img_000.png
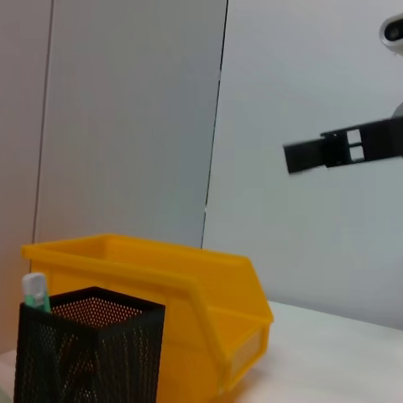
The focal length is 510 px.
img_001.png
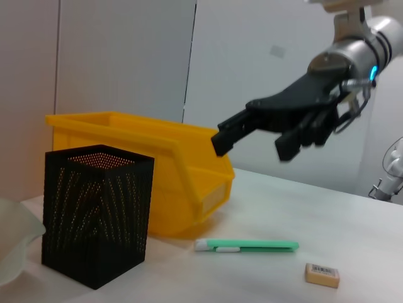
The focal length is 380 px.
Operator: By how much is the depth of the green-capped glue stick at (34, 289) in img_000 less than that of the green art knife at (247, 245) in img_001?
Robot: 3.6 inches
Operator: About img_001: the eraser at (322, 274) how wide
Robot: about 0.8 inches
